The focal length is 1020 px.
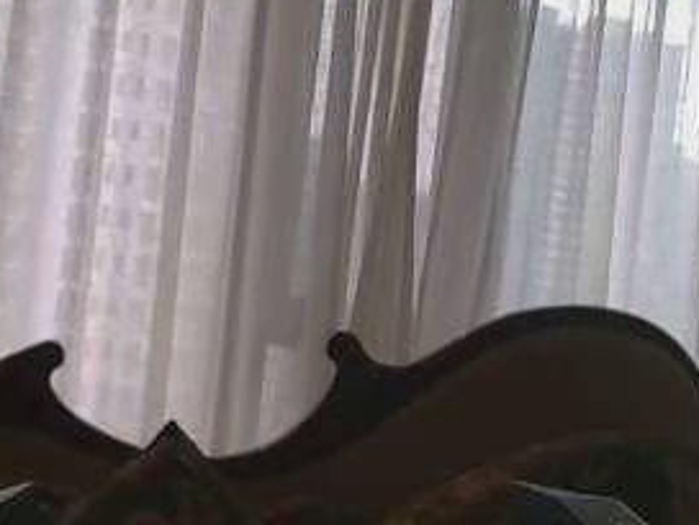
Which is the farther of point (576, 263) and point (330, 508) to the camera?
point (576, 263)

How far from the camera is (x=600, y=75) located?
8.990ft

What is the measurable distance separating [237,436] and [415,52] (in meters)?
1.046

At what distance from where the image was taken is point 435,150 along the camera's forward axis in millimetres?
2606

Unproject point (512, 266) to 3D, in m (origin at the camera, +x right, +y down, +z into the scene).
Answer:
(0.412, 0.007, 2.675)

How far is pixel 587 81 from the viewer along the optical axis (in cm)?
273.1

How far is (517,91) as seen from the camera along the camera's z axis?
2675 millimetres

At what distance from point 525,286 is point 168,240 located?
93.6 centimetres

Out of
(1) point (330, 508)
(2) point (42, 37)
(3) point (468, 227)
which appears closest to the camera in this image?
(1) point (330, 508)

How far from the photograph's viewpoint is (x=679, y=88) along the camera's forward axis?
9.187 feet

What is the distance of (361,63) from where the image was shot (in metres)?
2.528

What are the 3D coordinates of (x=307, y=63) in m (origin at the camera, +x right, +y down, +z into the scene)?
(-0.109, -0.492, 2.490)

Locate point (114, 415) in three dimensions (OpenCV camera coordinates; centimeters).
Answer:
(-56.0, 36.2, 235.7)

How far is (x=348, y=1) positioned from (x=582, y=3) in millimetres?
640

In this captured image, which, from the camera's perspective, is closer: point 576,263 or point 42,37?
point 42,37

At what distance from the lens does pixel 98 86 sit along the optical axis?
2.343 meters

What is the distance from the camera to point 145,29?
237.4 cm

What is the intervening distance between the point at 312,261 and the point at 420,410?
67.2 cm

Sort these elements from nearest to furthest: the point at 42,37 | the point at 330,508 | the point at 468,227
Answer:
the point at 330,508, the point at 42,37, the point at 468,227

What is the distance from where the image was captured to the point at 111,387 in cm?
235.9

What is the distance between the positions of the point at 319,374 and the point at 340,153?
0.546m

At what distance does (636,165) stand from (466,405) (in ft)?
3.699
